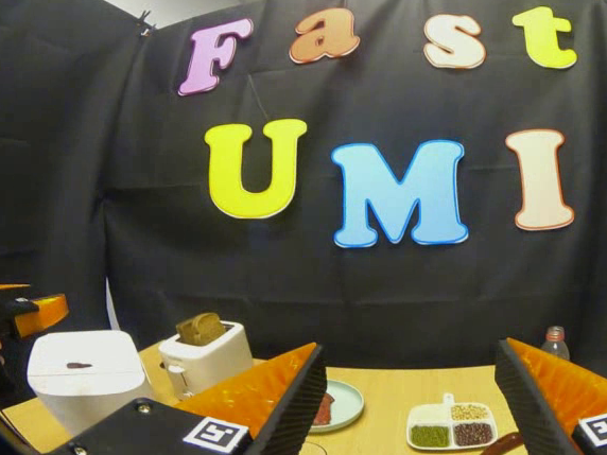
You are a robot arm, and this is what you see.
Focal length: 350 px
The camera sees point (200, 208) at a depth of 103.3 cm.
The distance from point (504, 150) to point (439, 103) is 23.4 cm.
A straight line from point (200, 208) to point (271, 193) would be 24.6 cm long.
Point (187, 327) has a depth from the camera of 65.0 cm.
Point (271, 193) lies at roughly 96.8 cm from the camera.
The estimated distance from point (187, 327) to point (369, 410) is 40.5 cm.
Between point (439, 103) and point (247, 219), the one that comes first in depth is point (439, 103).
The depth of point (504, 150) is 76.1 cm.
